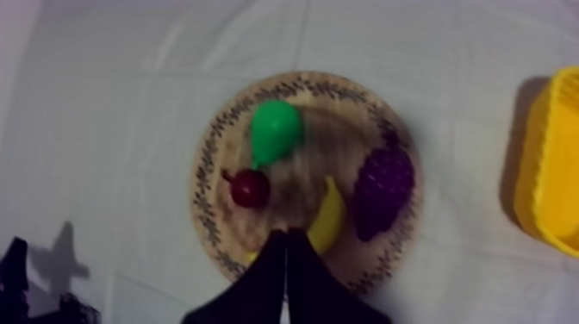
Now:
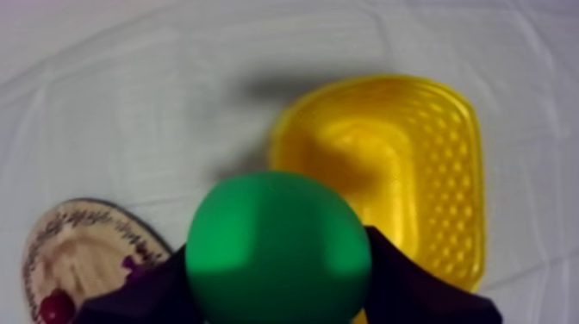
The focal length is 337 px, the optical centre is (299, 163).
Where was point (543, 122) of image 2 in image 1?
out of view
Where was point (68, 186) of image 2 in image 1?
[319, 60]
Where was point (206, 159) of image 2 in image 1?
[463, 87]
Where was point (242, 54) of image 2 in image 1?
[501, 27]
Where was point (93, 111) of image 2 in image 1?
[367, 12]
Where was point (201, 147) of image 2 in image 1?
[461, 76]
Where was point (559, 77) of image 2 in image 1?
out of view
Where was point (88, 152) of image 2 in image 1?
[353, 40]
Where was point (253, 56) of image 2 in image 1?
[508, 31]
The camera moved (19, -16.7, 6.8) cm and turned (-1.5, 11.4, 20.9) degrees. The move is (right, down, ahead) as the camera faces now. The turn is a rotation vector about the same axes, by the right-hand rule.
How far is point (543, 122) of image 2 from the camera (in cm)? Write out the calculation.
Same point in image 1: out of view, so can't triangulate
Estimated depth ≈ 37.0 cm
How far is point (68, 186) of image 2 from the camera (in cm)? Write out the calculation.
Same point in image 1: (319, 60)
Lens distortion: too large to triangulate
Estimated depth ≈ 36.2 cm
